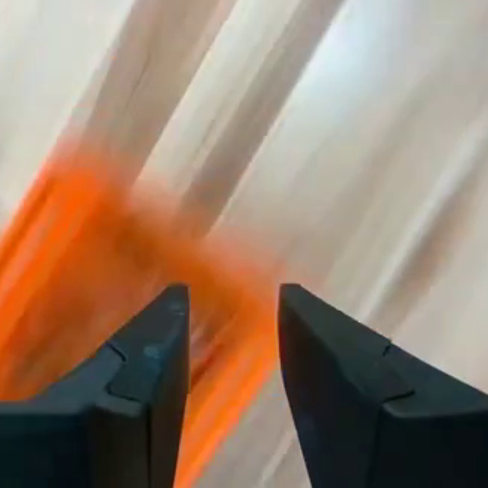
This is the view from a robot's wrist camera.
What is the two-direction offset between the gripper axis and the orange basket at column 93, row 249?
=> 6.0 cm to the left / 3.8 cm down.
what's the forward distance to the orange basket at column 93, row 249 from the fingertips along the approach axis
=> 12.3 cm.
